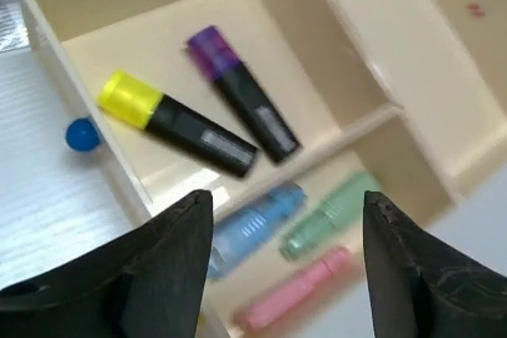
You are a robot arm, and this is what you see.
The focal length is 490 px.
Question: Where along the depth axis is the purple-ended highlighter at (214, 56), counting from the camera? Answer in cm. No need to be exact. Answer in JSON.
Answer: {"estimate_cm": 33}

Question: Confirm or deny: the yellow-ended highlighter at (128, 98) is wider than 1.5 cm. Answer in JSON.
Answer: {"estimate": true}

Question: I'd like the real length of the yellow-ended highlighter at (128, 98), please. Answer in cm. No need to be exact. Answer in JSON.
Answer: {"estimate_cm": 10}

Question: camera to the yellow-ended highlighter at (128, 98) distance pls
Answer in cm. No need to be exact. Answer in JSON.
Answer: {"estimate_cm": 30}

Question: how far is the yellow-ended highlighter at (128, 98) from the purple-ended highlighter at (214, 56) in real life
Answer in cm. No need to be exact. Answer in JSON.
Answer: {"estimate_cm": 6}

